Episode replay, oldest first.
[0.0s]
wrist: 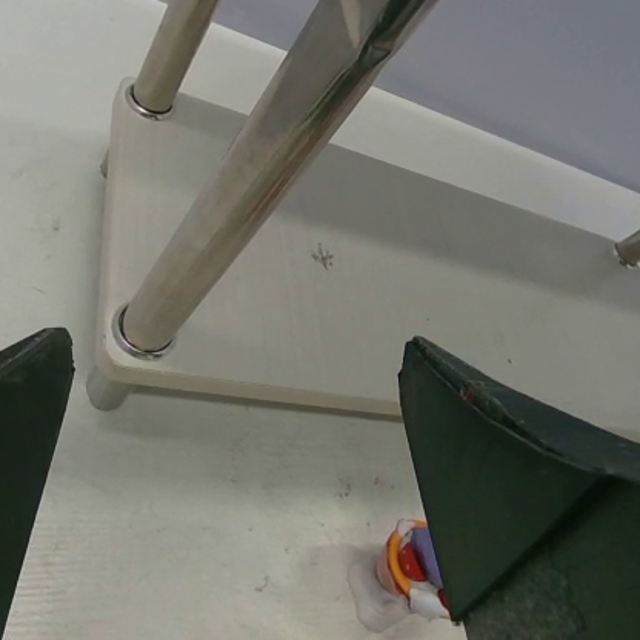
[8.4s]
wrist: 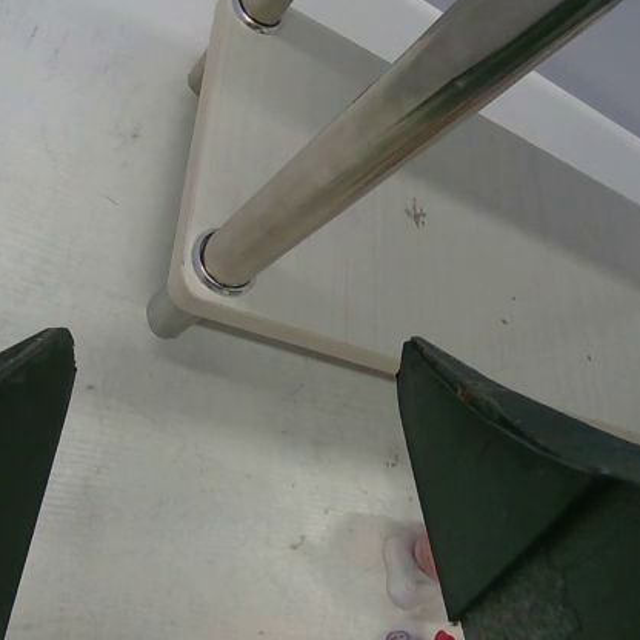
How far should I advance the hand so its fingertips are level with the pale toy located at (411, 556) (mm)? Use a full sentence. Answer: Depth-wise, along the approach, the pale toy located at (411, 556) lies in front of the fingers by 7 mm.
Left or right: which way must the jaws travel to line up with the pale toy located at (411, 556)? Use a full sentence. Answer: The side of the gripper that the pale toy located at (411, 556) is on is the right.
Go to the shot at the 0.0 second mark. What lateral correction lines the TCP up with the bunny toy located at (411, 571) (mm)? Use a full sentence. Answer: Measured left/right from the fingertips, the bunny toy located at (411, 571) sits 82 mm to the right.
